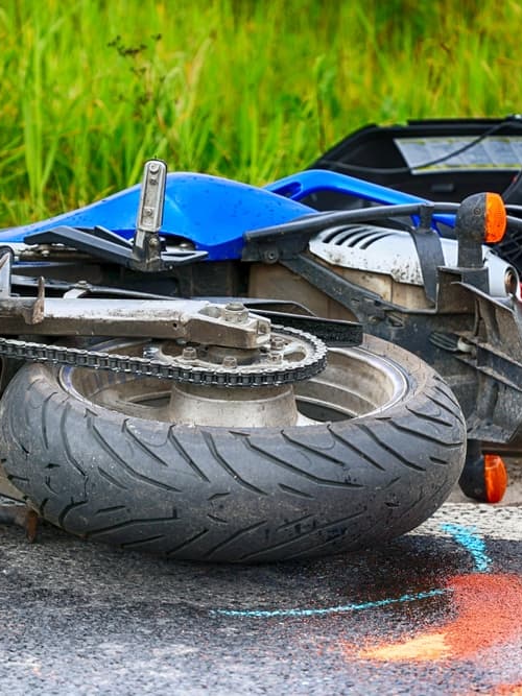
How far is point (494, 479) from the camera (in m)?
6.627
